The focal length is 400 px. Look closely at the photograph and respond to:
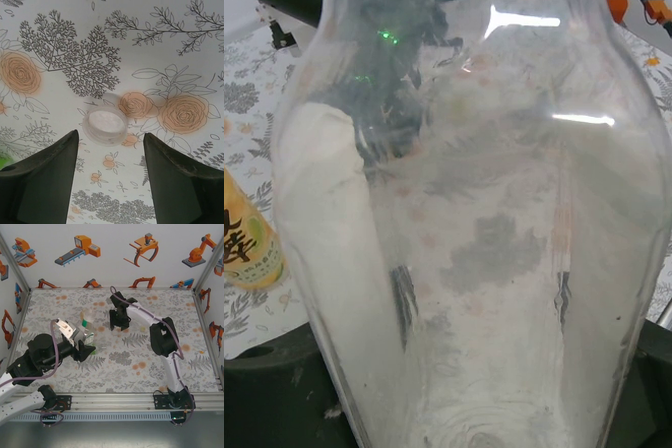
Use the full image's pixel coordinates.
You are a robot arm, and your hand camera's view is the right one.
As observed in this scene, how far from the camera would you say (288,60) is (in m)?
0.608

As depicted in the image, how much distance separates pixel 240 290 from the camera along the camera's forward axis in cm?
44.1

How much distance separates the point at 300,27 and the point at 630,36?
1.857ft

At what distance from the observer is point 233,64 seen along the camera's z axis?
60.0 cm

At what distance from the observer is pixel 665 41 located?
71.4 centimetres

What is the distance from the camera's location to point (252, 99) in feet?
1.872

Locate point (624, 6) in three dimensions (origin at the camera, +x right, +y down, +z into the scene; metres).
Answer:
(0.336, -0.416, 0.731)

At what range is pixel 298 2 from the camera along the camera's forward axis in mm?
311

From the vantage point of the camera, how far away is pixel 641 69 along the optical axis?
629 millimetres

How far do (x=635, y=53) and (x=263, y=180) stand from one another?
2.016ft

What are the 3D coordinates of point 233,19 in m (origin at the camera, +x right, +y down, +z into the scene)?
(-0.331, -0.317, 0.645)

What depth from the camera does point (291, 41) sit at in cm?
41.0
